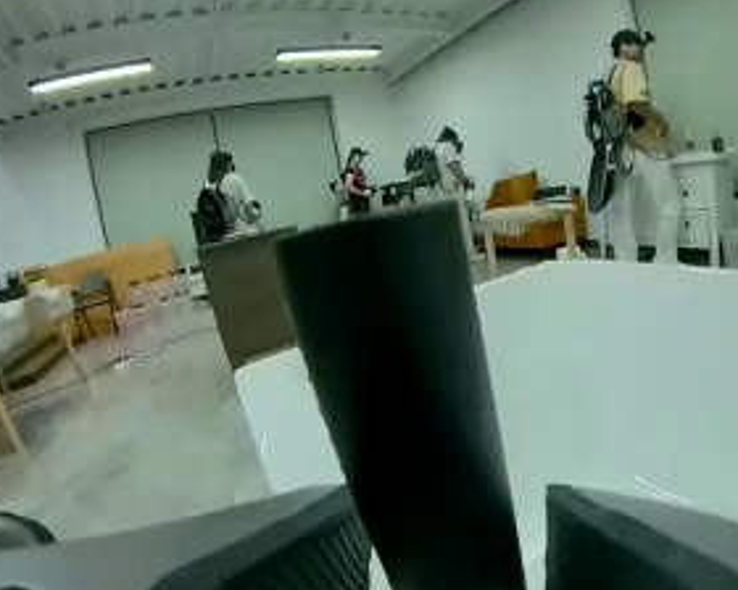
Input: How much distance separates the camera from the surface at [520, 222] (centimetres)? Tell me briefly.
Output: From the viewpoint of this photo, the surface at [520, 222] is 115 centimetres away.
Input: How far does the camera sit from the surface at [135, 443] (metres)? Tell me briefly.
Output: From the viewpoint of this photo, the surface at [135, 443] is 1.72 metres away.
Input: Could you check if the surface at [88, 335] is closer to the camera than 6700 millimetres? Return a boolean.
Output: True
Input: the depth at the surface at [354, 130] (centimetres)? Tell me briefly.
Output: Seen from the camera, the surface at [354, 130] lies at a depth of 526 centimetres.
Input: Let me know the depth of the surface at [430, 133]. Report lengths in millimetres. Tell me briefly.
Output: In camera coordinates, the surface at [430, 133] has a depth of 5266 millimetres.
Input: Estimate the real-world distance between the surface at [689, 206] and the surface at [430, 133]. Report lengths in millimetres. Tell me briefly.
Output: The distance of the surface at [689, 206] from the surface at [430, 133] is about 3781 millimetres.
